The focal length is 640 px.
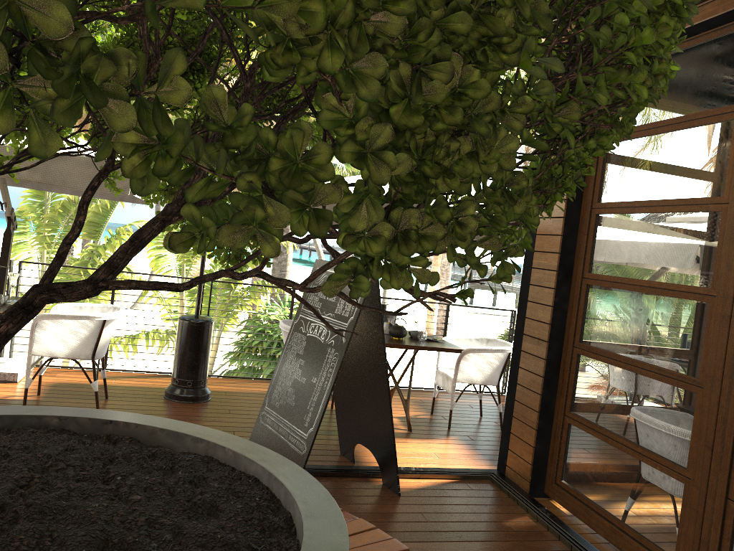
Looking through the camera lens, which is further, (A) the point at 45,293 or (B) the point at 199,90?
(B) the point at 199,90

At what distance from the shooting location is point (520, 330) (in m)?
4.52

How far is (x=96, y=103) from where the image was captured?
32 centimetres

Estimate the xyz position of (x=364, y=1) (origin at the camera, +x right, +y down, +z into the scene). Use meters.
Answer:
(0.00, -0.15, 0.36)

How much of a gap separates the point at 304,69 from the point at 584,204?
4.02 meters

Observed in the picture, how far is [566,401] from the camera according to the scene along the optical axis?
413 centimetres

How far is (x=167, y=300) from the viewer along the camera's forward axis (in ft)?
42.6

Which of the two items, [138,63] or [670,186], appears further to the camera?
[670,186]

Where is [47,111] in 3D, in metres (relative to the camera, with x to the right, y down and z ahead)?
(-0.17, -0.08, 0.35)

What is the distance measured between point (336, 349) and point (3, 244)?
12.0 feet

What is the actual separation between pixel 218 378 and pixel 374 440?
282cm

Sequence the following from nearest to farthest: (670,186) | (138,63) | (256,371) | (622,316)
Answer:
(138,63)
(670,186)
(622,316)
(256,371)

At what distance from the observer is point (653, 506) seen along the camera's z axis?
10.9 feet

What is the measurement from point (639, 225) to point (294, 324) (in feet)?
7.36

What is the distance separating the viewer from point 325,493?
5.63ft

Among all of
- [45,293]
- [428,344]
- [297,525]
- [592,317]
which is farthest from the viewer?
[428,344]

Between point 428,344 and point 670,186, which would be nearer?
point 670,186

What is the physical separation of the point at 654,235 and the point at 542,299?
0.95 m

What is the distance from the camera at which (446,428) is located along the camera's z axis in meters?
5.64

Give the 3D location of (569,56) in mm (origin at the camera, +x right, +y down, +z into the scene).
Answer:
(314, -321, 986)

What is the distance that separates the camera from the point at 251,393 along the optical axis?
6.04 meters

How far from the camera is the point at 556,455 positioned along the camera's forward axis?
13.6 feet

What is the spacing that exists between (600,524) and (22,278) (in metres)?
35.8
